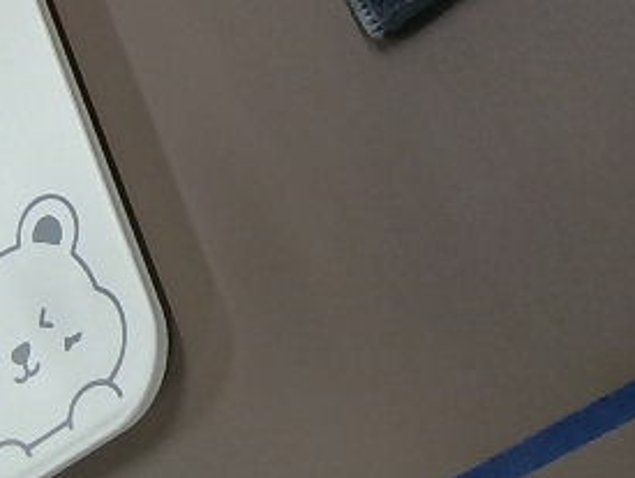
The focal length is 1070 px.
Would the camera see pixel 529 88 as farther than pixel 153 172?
No

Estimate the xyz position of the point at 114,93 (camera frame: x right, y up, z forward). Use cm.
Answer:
(-7.8, 5.7, 42.7)

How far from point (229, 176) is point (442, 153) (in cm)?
8.5

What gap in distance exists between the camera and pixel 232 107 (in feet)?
1.30

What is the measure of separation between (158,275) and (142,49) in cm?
8.8

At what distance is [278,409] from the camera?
0.37 m

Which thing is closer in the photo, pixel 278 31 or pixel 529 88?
pixel 529 88

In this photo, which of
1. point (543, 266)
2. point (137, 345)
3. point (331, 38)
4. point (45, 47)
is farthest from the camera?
point (45, 47)

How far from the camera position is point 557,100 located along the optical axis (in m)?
0.33

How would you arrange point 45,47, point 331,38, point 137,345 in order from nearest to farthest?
point 331,38 < point 137,345 < point 45,47

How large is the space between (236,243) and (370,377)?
0.238ft

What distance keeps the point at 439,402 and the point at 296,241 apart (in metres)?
0.08

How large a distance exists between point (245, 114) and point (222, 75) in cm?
1.9

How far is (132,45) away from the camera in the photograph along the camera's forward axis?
42.5 cm

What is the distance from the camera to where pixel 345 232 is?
0.36 m

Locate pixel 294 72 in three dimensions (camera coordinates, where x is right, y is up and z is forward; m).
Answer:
(-0.008, 0.059, 0.383)

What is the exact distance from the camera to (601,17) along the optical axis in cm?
32.3

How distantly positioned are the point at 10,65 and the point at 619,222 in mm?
266

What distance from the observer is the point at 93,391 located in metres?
0.41

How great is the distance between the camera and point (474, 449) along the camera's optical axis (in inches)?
13.01

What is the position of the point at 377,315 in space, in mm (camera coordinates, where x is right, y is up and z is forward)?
(20, -25, 354)

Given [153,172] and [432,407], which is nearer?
[432,407]

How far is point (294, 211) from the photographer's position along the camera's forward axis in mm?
376
